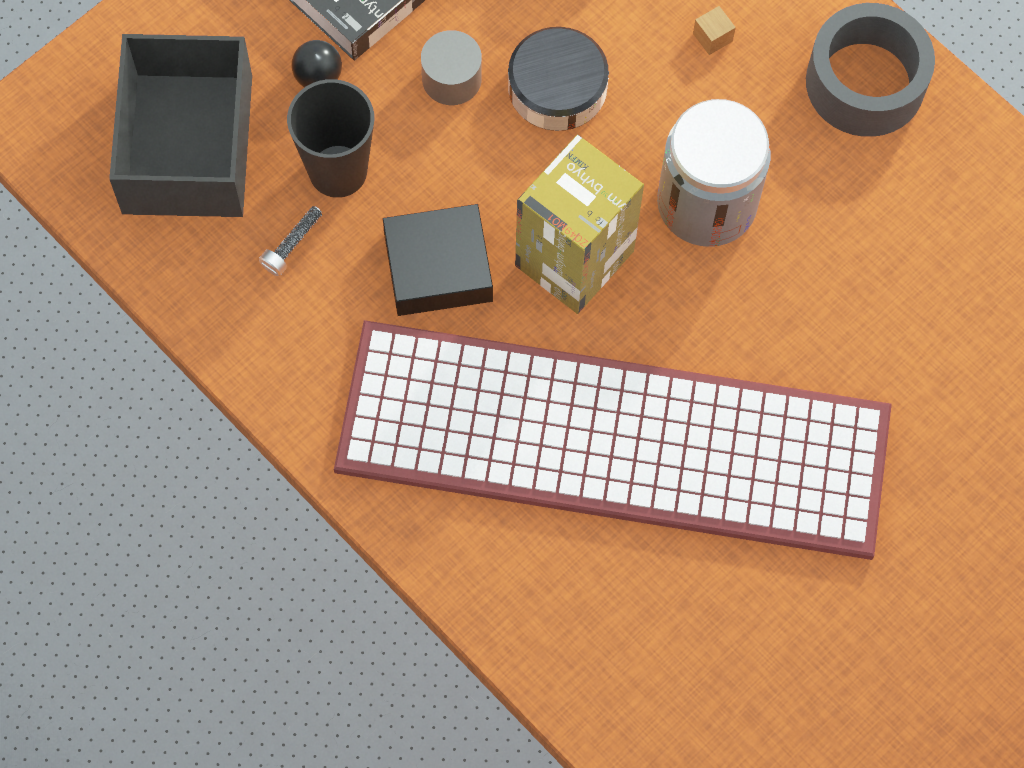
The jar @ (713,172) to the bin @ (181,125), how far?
46 cm
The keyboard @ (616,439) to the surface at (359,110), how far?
34 cm
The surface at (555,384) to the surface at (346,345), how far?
18 cm
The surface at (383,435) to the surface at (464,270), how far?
15 cm
